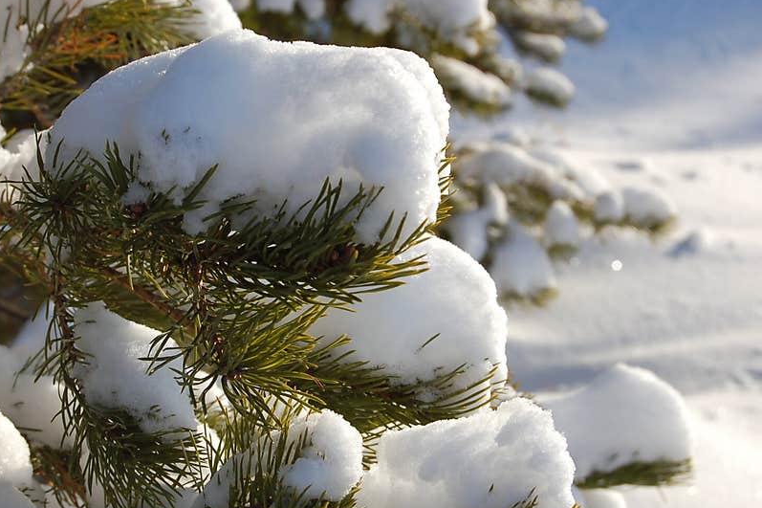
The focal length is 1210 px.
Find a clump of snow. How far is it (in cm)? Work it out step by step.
Position in the image: (273, 125)
Opposite edges: (67, 108), (446, 137)
Size in pixels = sqrt((446 - 67)^2 + (137 - 108)^2) = 380 px
True size: about 24.0 cm
Distance = focal length * true size / size in pixels = 1210 * 24.0 / 380 = 76.4 cm
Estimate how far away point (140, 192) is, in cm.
77.3
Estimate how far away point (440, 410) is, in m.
0.943
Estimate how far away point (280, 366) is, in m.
0.850
